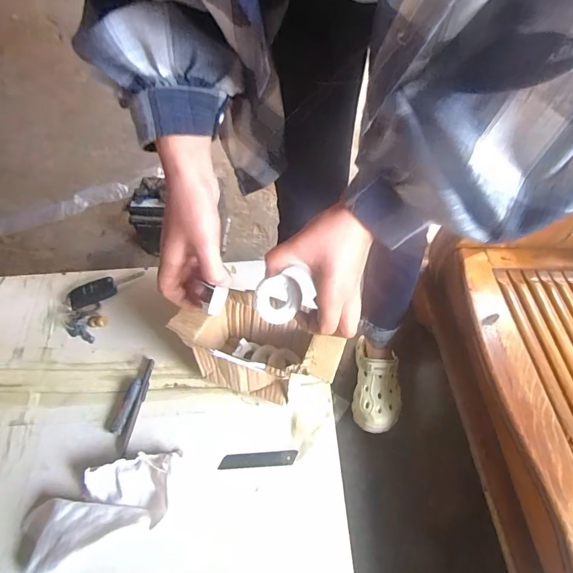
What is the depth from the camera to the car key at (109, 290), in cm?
61.7
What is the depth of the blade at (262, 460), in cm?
50.4
